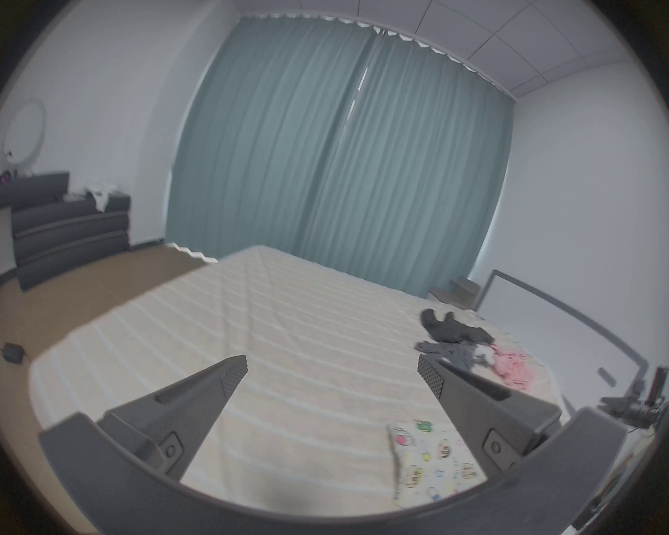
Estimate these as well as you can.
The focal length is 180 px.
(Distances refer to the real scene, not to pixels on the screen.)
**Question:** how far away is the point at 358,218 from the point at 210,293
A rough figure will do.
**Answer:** 1.3 meters

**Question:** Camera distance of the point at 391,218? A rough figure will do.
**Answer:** 1.5 meters

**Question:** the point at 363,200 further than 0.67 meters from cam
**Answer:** Yes

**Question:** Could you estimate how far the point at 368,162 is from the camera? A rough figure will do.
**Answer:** 1.4 meters

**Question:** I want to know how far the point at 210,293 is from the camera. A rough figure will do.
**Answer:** 0.6 meters

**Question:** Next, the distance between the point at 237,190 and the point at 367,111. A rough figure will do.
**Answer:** 1.4 meters

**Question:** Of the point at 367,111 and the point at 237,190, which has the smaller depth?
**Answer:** The point at 367,111

